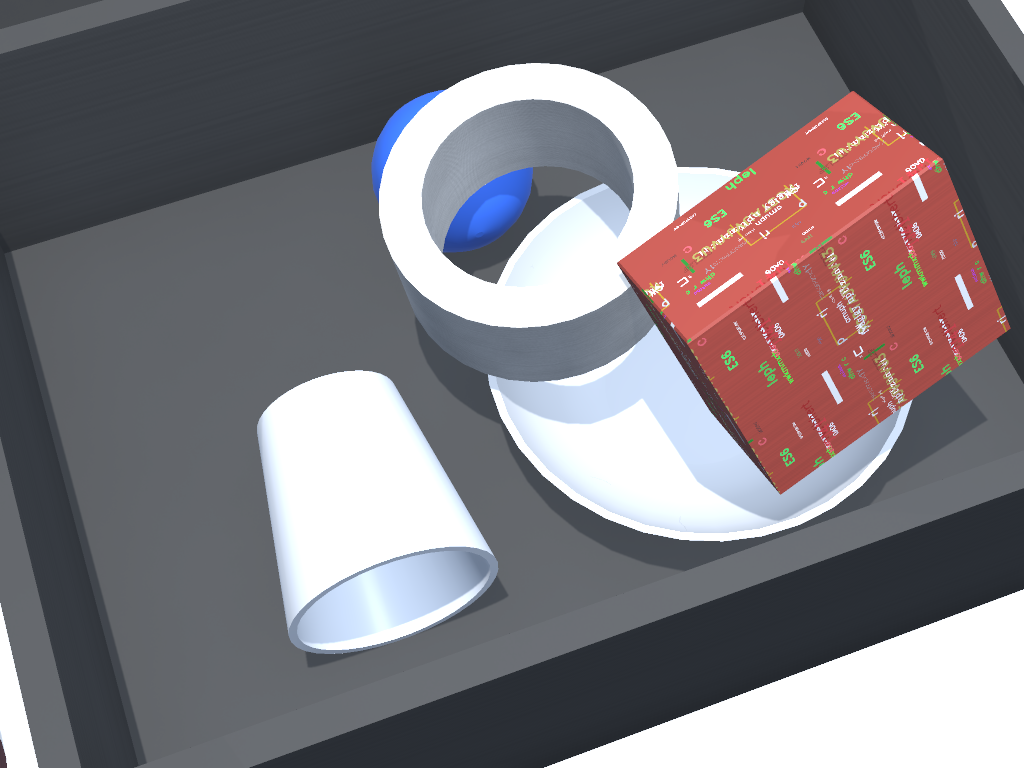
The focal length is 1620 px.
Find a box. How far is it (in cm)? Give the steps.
Pixel: (820, 289)
Edge pixels: (743, 170), (909, 400)
Apparent span = √((909 − 743)² + (400 − 170)²) = 284 px
Physical span ≈ 10.0 cm
Depth = focal length × physical span / apparent span = 1620 × 10.0 / 284 = 57.0 cm
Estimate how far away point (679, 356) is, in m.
0.57
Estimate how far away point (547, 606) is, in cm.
61.7
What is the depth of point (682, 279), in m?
0.53
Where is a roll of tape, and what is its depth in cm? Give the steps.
Pixel: (493, 146)
Edge pixels: (489, 374), (561, 65)
Apparent span = √((561 − 489)² + (374 − 65)²) = 317 px
Physical span ≈ 11.6 cm
Depth = focal length × physical span / apparent span = 1620 × 11.6 / 317 = 59.3 cm
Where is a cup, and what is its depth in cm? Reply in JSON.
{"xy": [364, 517], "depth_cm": 55.3}
